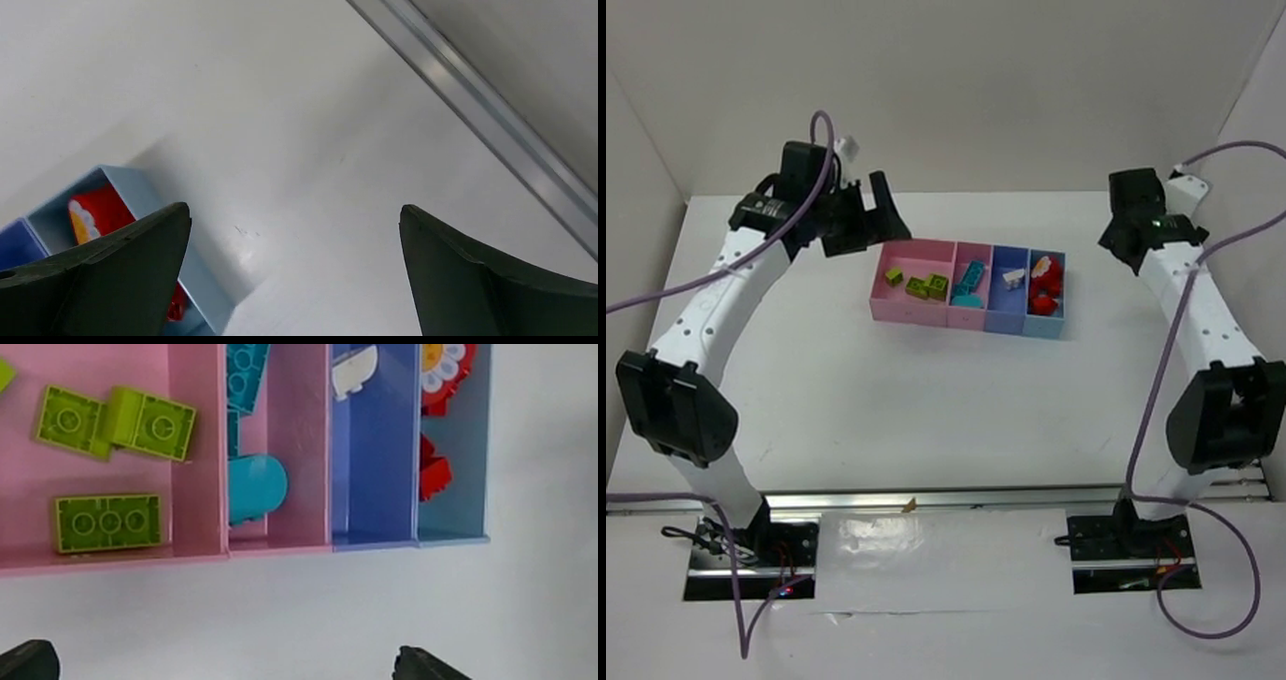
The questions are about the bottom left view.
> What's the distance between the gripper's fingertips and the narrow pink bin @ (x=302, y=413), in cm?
around 28.2 cm
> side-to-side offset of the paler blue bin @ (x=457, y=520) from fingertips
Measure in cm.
17.3 cm right
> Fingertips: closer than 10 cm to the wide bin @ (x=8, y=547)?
no
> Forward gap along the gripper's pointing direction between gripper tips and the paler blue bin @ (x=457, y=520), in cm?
around 26.5 cm
